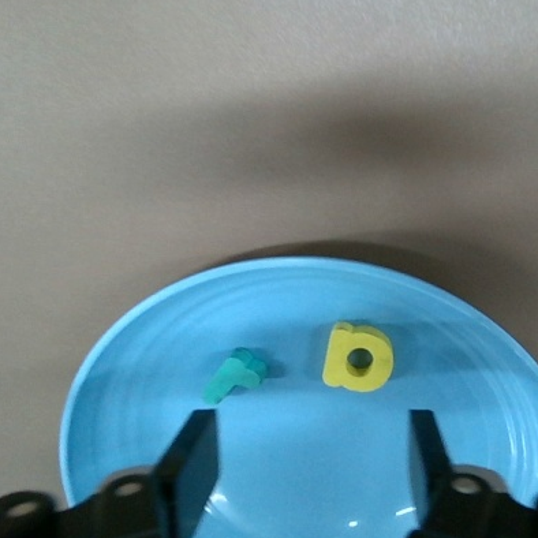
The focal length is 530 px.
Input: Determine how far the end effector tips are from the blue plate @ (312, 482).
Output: approx 68 mm
